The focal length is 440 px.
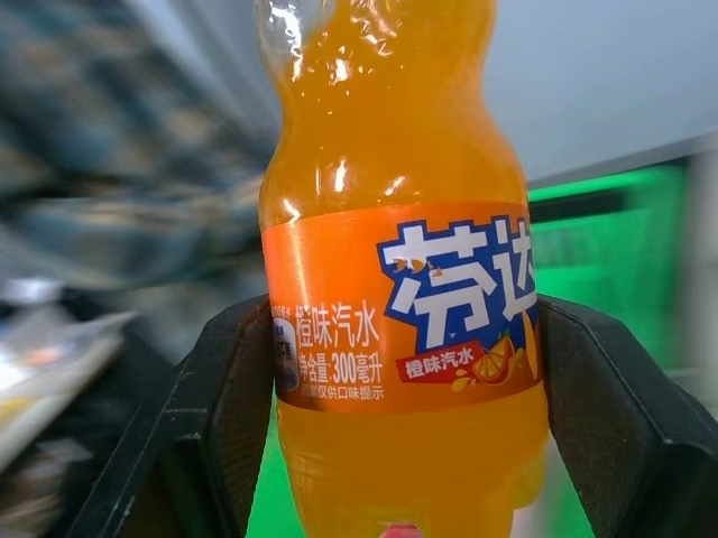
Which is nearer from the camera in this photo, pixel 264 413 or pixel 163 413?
pixel 163 413

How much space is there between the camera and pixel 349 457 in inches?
3.09

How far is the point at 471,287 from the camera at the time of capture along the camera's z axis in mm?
75

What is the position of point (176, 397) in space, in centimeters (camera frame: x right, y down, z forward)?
(-2.7, 1.8, 6.4)

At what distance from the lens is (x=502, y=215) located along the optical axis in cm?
7.8

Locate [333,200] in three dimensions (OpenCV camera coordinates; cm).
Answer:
(-0.5, -1.3, 7.9)

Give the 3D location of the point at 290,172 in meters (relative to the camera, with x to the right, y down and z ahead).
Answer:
(-0.013, -0.019, 0.085)

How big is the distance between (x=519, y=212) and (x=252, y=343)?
5.5cm

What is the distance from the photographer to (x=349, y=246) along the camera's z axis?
76mm

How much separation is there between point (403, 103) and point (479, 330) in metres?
0.04

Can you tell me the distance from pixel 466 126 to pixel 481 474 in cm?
6.3

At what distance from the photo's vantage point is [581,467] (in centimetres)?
7.4

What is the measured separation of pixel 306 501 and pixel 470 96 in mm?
84

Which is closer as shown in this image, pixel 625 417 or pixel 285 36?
pixel 625 417

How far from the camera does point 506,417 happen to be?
0.254ft

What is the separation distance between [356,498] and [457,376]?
0.03 m

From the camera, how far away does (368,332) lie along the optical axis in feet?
0.25

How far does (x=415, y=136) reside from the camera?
3.09 inches

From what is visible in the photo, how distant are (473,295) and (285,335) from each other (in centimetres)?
3.6

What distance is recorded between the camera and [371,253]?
0.245ft
